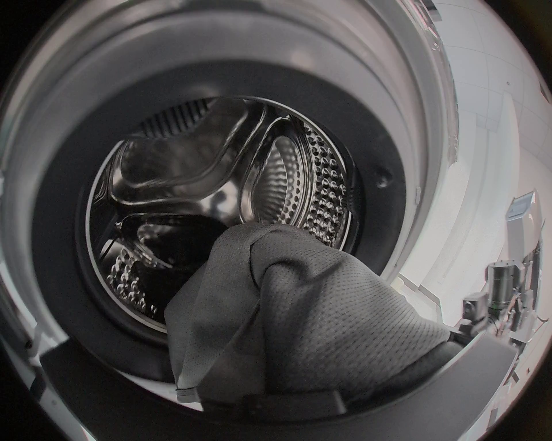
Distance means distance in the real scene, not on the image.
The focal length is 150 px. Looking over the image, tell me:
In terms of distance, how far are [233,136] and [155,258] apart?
357 mm

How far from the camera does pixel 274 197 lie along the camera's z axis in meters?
0.394

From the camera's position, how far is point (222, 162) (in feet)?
0.914

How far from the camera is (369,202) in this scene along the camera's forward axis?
0.139m

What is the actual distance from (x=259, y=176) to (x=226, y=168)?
7.7cm

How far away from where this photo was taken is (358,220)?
170 mm

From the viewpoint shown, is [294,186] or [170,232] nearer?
[170,232]

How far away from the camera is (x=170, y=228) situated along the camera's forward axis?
30.2 centimetres

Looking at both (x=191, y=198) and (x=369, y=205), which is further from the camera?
(x=191, y=198)

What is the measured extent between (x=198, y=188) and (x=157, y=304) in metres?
0.248

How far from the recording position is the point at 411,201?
0.092 m

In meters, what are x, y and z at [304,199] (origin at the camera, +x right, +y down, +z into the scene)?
(0.081, -0.056, 0.411)

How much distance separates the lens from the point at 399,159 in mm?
66

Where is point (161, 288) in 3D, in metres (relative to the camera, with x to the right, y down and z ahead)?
(-0.240, 0.144, 0.250)

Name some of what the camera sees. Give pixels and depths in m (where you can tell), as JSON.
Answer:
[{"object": "drum", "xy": [277, 166], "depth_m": 0.363}, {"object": "mesh-textured black garment", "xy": [322, 321]}]

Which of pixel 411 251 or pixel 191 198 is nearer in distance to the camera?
pixel 411 251

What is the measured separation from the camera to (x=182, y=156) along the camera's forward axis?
25.3 cm

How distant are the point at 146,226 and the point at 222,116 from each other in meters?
0.293
